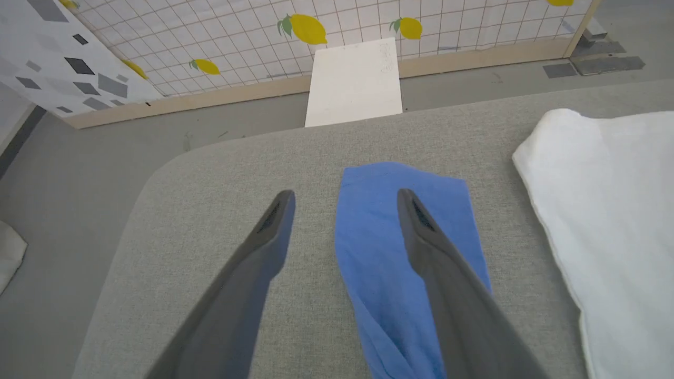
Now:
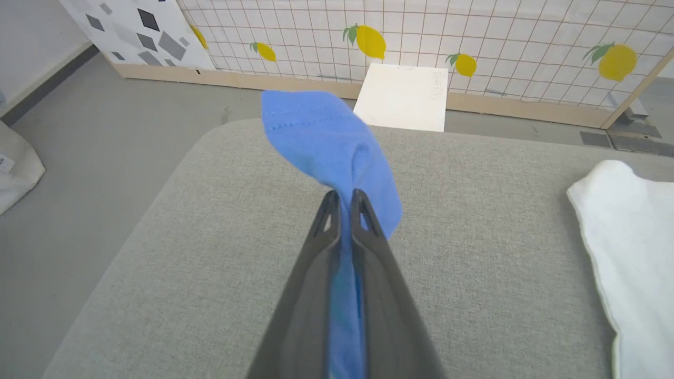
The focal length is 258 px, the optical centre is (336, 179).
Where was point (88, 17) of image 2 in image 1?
[19, 79]
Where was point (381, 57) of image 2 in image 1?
[324, 41]
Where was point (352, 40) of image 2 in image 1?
[288, 32]
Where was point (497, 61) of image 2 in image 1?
[441, 16]
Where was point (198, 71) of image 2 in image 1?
[148, 104]
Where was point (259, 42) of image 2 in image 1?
[197, 58]
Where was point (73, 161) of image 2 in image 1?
[52, 227]
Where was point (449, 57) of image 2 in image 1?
[392, 24]
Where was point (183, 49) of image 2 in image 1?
[124, 86]
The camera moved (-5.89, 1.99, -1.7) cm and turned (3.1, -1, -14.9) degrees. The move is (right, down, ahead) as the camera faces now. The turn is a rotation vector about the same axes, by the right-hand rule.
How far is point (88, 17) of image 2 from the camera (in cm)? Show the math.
In image 1: (19, 79)
Lens distortion: too large to triangulate
Depth ≈ 87.7 cm
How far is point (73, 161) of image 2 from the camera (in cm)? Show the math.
In image 1: (52, 227)
Lens distortion: too large to triangulate
Depth ≈ 90.7 cm
